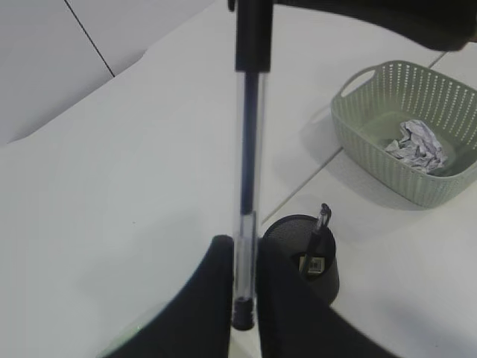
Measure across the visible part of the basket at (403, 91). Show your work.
Actual span: about 17.5 cm
Edges: (379, 180), (443, 75)
Span in the image = sqrt((443 - 379)^2 + (180 - 75)^2) = 123 px
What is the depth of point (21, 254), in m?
0.63
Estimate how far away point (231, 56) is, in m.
0.83
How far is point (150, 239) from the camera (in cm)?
58.3
